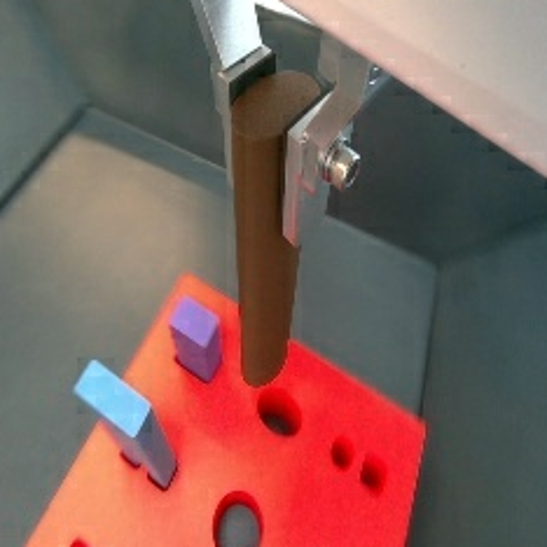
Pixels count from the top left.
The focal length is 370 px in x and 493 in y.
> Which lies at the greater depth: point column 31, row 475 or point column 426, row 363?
point column 426, row 363
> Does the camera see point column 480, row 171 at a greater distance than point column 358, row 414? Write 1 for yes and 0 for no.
1
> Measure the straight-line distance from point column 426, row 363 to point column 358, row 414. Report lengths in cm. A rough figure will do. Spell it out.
twelve centimetres
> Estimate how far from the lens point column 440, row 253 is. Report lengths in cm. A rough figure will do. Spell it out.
forty-two centimetres
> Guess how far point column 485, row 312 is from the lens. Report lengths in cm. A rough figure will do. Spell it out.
thirty-five centimetres
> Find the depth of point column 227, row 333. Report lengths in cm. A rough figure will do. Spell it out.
thirty-two centimetres
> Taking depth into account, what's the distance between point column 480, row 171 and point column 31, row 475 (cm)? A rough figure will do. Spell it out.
forty-six centimetres
